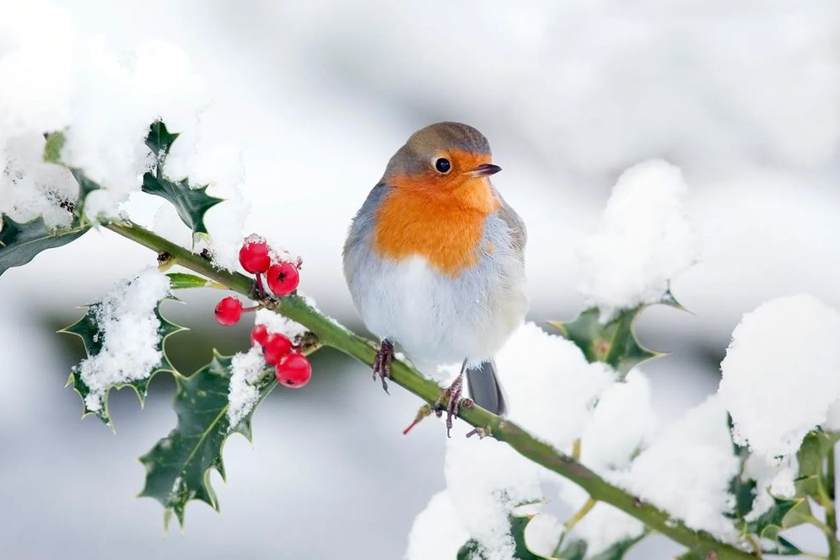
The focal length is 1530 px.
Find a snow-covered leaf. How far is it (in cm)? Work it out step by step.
Position in the image: (196, 440)
Edge pixels: (165, 524), (229, 358)
Apparent size = √((229 − 165)² + (524 − 358)²) = 178 px
Actual size ≈ 5.6 cm
Depth = focal length × actual size / apparent size = 1530 × 5.6 / 178 = 48.1 cm
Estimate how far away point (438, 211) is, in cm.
64.3
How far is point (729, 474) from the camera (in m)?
0.520
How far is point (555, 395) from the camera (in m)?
0.555
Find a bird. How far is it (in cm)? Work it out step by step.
Position in the image: (439, 261)
Edge pixels: (427, 127), (449, 434)
Apparent size = √((449 − 427)² + (434 − 127)²) = 308 px
Actual size ≈ 13.0 cm
Depth = focal length × actual size / apparent size = 1530 × 13.0 / 308 = 64.6 cm
